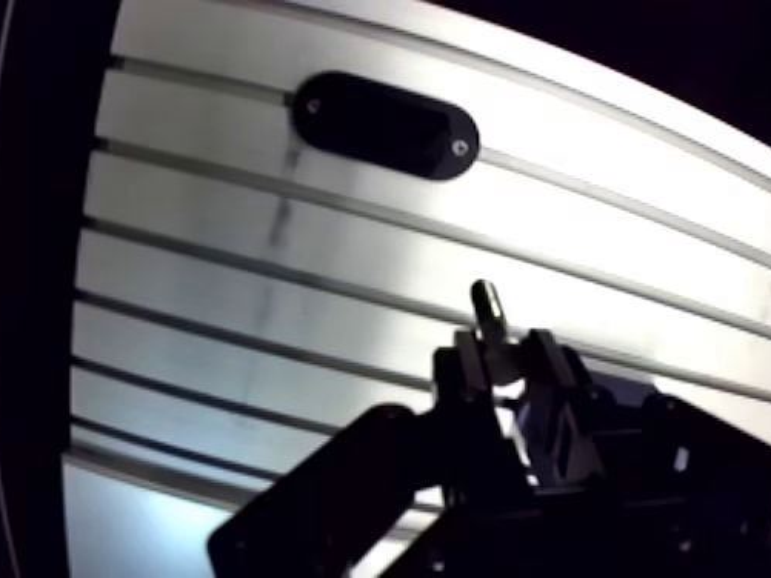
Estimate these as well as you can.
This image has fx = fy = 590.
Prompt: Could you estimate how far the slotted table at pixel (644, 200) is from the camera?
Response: 34.1 cm

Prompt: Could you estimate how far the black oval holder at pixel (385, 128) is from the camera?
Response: 30.9 cm

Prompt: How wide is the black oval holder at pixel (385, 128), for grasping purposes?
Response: 4.4 cm

